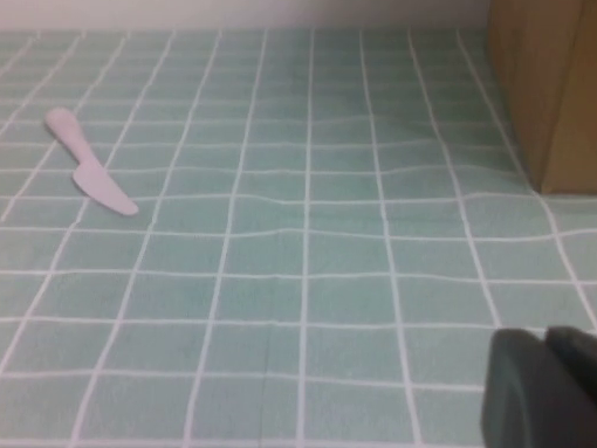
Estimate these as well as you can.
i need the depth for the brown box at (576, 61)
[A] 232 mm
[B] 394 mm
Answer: B
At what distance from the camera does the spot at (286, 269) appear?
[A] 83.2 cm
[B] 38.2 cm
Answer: B
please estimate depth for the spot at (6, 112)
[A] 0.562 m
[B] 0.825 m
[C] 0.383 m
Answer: A
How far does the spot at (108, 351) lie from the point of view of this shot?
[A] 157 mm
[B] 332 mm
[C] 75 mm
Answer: B
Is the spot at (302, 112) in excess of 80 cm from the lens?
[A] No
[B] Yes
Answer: A
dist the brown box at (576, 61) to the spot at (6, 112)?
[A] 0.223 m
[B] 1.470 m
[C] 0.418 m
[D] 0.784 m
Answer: C
